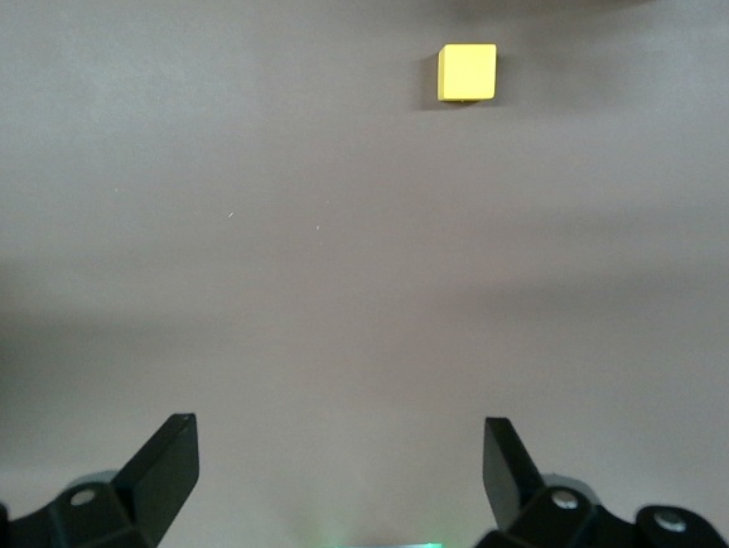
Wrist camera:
Projected onto the approach axis, the distance from the fingertips to the yellow block comes to 0.33 meters.
To point right at the yellow block, the image-frame shift for the gripper is up.
The TCP must translate sideways to align with the yellow block, by 0.10 meters right.
